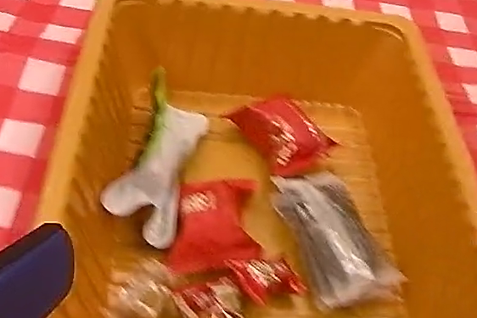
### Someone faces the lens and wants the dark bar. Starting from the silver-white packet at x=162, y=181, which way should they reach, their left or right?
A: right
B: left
B

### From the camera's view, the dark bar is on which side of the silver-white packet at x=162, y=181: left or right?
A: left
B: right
B

